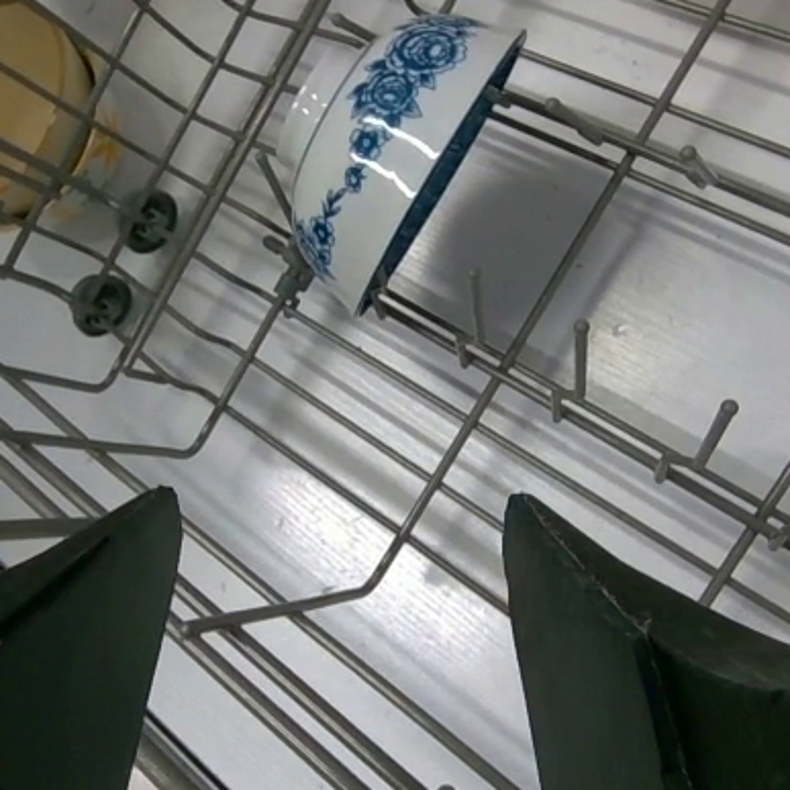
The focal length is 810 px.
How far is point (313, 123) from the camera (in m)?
0.270
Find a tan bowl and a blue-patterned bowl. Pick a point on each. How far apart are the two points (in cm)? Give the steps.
Tan bowl: at (3, 27), depth ≈ 41.7 cm
Blue-patterned bowl: at (382, 123), depth ≈ 25.0 cm
Offset across the image ≈ 22.6 cm
Depth offset = 41.7 - 25.0 = 16.7 cm
Total distance = √(offset across the image² + depth offset²) = √(22.6² + 16.7²) = 28.1 cm
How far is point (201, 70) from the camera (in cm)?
44.7
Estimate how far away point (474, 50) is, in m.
0.252
